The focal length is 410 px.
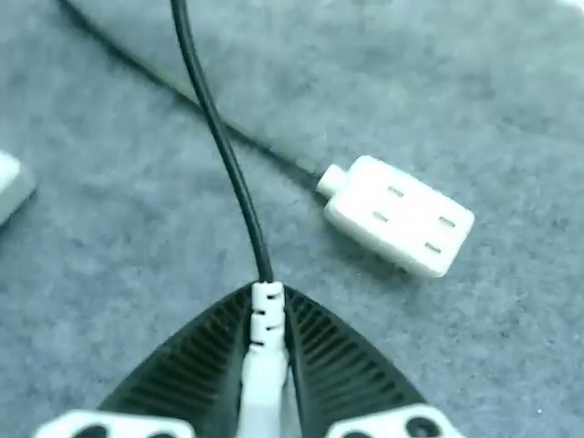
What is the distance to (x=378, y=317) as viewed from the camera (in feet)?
0.539

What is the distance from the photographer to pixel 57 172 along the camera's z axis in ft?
0.500

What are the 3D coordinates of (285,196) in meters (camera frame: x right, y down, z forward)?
(-0.007, -0.009, 0.164)

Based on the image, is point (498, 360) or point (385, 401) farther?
point (498, 360)

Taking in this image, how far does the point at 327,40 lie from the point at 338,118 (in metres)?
0.035

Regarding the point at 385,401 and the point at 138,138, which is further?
the point at 138,138

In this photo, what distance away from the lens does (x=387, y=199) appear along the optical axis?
0.494 feet

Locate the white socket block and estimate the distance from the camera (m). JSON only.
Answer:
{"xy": [397, 214], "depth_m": 0.150}

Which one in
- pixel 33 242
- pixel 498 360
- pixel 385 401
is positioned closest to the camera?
pixel 385 401

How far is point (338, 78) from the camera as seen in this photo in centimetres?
17.5

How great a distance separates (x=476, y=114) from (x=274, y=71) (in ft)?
0.299

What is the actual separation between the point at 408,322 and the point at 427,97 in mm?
97

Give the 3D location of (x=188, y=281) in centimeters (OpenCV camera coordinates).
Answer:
(-4.3, 2.3, 15.4)

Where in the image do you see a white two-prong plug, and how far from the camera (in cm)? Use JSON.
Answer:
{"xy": [265, 323], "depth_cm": 11.2}

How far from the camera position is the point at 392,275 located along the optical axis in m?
0.167

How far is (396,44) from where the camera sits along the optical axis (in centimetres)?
18.2

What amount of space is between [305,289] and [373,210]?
0.041m

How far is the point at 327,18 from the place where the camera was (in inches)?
7.04

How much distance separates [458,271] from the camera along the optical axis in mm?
172
